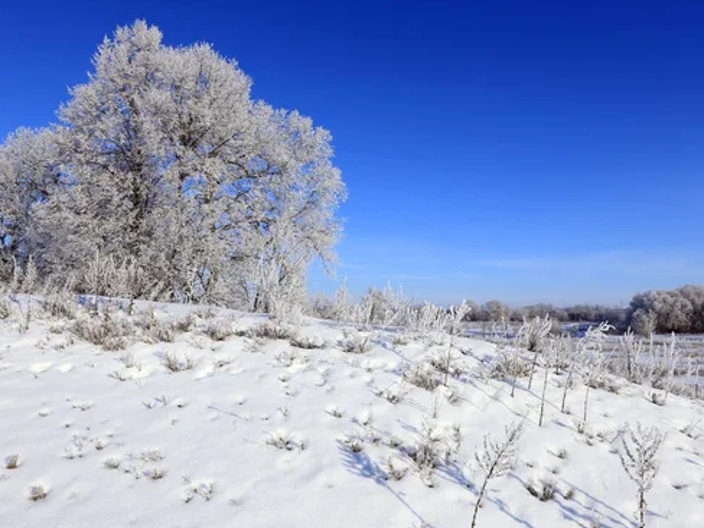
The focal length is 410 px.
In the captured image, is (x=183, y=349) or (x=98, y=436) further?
(x=183, y=349)

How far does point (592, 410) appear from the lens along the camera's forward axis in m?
4.96

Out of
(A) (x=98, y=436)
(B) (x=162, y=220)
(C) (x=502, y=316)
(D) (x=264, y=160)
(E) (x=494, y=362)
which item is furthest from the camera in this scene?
(D) (x=264, y=160)

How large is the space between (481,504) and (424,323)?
13.2 feet

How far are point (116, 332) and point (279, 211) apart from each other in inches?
402

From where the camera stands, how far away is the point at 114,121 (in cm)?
1347

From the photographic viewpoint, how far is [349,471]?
339 centimetres

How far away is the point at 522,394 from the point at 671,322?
52122 millimetres

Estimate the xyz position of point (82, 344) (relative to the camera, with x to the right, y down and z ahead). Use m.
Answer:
(-3.89, 1.16, 5.93)

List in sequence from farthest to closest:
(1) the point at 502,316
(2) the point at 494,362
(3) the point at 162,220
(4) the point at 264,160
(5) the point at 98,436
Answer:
(4) the point at 264,160, (3) the point at 162,220, (1) the point at 502,316, (2) the point at 494,362, (5) the point at 98,436

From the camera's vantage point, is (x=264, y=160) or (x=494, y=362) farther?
(x=264, y=160)

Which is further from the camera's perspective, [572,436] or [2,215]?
[2,215]

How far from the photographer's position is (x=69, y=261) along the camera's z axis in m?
14.2

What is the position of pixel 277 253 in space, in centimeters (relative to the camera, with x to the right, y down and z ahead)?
(-240, -35, 1318)

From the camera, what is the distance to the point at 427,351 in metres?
6.09

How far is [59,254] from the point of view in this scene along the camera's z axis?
14537 mm

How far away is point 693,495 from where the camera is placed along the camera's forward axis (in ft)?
11.6

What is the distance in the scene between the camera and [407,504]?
306cm

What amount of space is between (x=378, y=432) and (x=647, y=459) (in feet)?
7.05

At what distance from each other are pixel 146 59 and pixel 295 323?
510 inches

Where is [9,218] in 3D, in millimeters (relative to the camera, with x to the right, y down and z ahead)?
(-15795, -2098, 18812)

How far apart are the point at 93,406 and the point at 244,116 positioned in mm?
12761

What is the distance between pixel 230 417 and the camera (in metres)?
4.13
